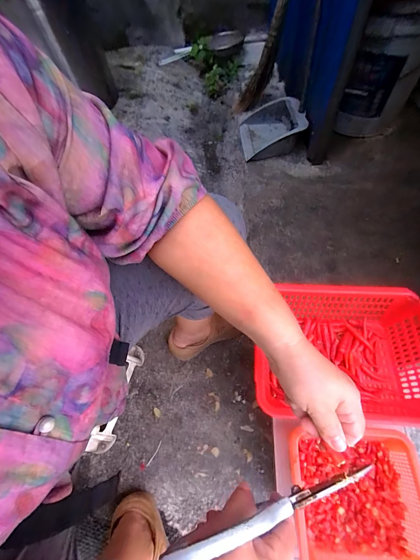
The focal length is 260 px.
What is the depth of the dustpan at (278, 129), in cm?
105.8
